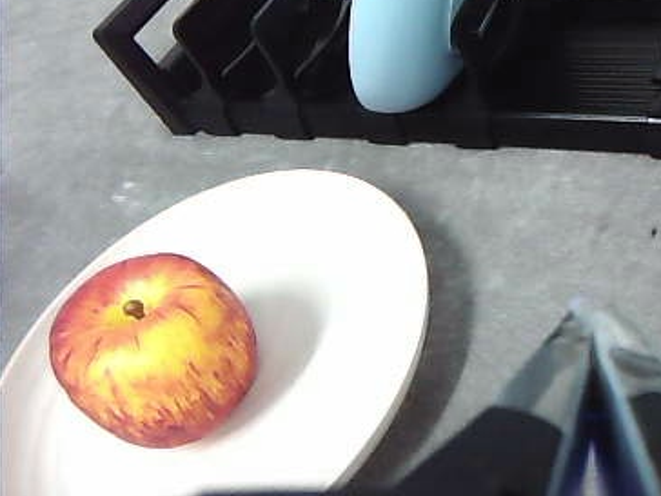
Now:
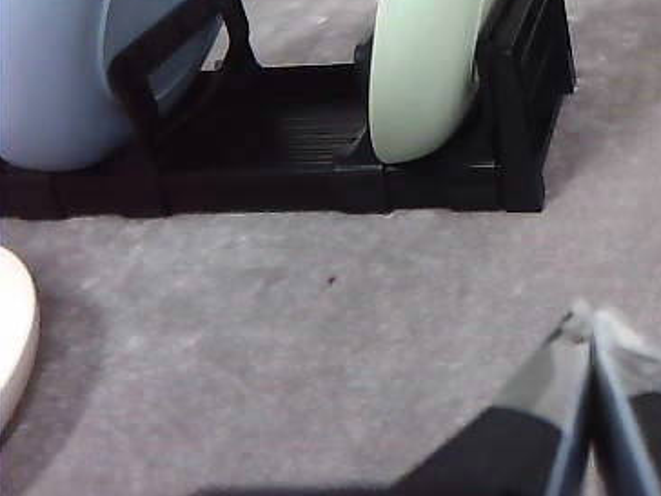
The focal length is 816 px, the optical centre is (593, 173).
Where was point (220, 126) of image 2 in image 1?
[525, 54]
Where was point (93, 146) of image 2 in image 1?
[435, 92]
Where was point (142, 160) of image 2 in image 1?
[475, 104]
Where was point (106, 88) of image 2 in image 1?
[449, 45]
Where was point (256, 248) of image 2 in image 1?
[580, 190]
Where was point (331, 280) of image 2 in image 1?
[653, 233]
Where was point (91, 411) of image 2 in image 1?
[476, 344]
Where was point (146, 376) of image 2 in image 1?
[513, 315]
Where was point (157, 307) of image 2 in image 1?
[507, 246]
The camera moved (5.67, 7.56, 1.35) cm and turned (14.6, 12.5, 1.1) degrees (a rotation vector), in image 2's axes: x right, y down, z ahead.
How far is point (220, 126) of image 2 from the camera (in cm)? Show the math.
In image 1: (525, 54)
Lens distortion: small
Corrected for the turn = (525, 54) rotated by (-14.6, -12.5, -1.1) degrees = (339, 267)
Parallax in y = 267 - 126 = 141 px
Pixels from centre = 267 - 173 = 94 px
Depth = (focal length * move down - pixels from centre * move ahead) / parallax = (816 * 7.56 - 94 * 1.35) / 141 = (6168.96 - 126.9) / 141 = 6042.06 / 141 = 42.9 cm
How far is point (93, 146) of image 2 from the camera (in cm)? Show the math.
In image 1: (435, 92)
Lens distortion: small
Corrected for the turn = (435, 92) rotated by (-14.6, -12.5, -1.1) degrees = (236, 309)
Parallax in y = 309 - 146 = 163 px
Pixels from centre = 309 - 173 = 136 px
Depth = (focal length * move down - pixels from centre * move ahead) / parallax = (816 * 7.56 - 136 * 1.35) / 163 = (6168.96 - 183.6) / 163 = 5985.36 / 163 = 36.7 cm
